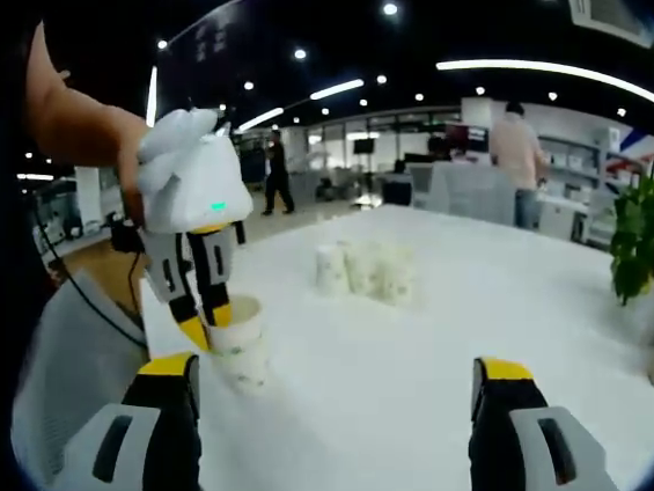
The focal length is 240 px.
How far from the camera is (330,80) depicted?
3983mm

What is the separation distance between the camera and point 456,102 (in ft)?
13.999

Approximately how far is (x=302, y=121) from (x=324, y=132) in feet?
2.007

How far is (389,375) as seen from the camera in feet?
0.857

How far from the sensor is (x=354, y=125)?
5.333 m

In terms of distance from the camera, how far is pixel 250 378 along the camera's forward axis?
0.214m

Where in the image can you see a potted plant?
[651, 248]

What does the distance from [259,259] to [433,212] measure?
34.57 inches

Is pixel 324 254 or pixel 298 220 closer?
pixel 324 254

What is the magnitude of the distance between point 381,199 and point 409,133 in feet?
6.019

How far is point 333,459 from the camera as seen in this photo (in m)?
0.162

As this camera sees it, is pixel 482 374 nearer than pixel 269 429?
Yes

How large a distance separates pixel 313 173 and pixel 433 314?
218.76 inches

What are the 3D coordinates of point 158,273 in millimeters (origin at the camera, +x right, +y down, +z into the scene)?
(-132, 21, 158)

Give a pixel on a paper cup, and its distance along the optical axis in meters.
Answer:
[240,343], 0.202 meters

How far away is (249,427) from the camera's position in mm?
195

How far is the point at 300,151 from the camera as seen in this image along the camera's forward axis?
5.540 m

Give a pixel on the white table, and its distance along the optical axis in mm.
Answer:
(413, 364), 274 mm

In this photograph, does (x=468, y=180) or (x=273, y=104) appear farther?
(x=273, y=104)

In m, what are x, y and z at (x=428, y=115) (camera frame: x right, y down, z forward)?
(2.340, -3.042, 4.775)
